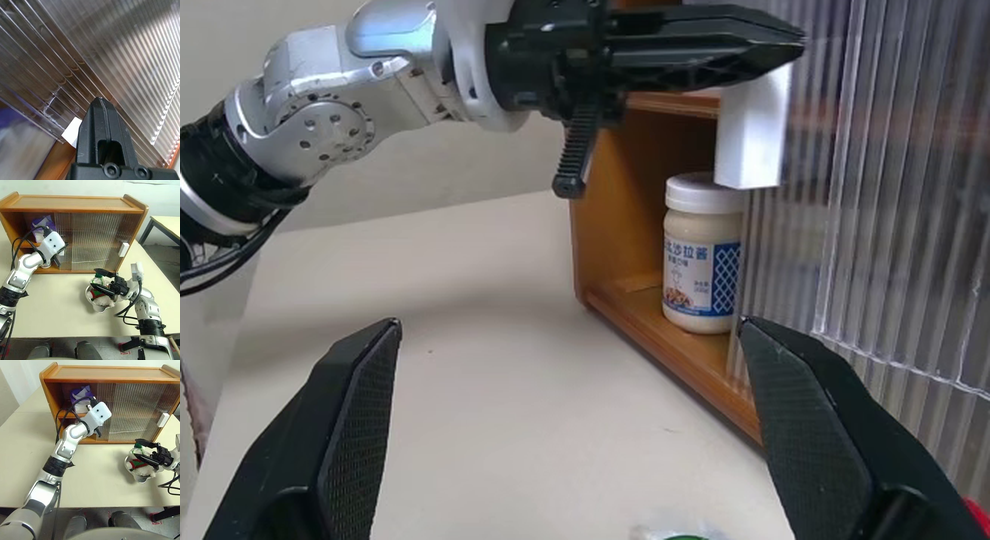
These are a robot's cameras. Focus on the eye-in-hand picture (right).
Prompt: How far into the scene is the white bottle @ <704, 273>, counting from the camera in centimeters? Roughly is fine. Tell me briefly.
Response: Looking through the camera, the white bottle @ <704, 273> is about 34 cm away.

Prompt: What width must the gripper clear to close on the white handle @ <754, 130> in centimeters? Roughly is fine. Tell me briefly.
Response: A gripper closing on the white handle @ <754, 130> needs an opening of about 3 cm.

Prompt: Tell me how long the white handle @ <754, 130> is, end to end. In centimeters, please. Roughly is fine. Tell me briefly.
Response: Tip to tip, the white handle @ <754, 130> measures about 4 cm.

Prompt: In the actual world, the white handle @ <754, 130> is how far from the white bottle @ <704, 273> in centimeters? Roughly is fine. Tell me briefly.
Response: Between the white handle @ <754, 130> and the white bottle @ <704, 273>, the distance is 12 cm.

